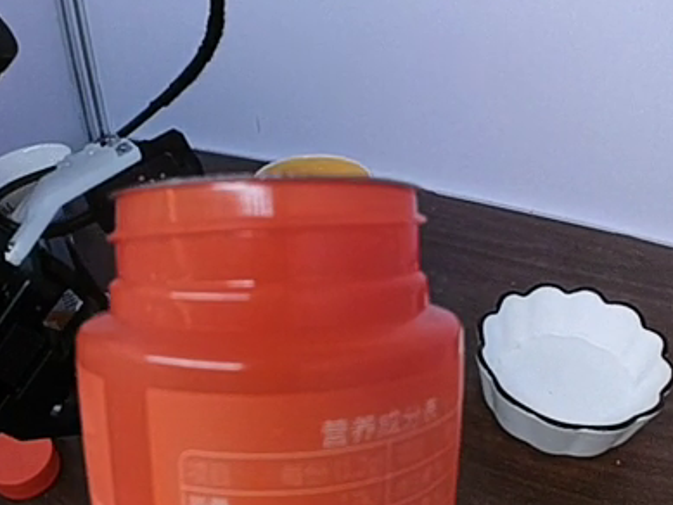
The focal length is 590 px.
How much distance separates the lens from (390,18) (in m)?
0.60

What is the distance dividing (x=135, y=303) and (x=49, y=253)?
8.26 inches

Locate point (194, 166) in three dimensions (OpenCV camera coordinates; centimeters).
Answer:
(-6.3, -3.9, 25.6)

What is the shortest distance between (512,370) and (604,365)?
7.2cm

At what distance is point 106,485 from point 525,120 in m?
0.60

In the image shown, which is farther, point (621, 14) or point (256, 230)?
point (621, 14)

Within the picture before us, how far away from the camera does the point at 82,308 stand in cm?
22.6

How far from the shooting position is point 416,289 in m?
0.07

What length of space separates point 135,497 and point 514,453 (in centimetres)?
33.8

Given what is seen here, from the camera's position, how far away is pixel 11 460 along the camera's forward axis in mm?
320

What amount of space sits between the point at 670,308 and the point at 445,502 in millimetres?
483

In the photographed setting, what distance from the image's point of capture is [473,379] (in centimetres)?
40.8

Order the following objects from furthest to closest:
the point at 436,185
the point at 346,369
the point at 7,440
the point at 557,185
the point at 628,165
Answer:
the point at 436,185
the point at 557,185
the point at 628,165
the point at 7,440
the point at 346,369

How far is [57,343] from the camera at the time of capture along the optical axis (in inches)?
8.34

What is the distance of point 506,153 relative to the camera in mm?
615

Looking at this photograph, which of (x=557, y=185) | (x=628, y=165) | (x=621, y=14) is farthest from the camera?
(x=557, y=185)

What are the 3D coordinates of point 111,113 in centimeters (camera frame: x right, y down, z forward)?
(-35.1, -22.1, 86.1)

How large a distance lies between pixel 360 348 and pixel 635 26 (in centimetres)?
56.3

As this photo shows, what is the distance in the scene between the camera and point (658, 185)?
0.55 meters

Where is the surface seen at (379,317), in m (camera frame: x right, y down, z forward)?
(0.005, 0.007, 0.064)

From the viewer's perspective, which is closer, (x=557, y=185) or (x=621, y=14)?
(x=621, y=14)

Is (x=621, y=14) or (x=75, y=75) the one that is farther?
(x=75, y=75)

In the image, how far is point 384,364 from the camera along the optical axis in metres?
0.06
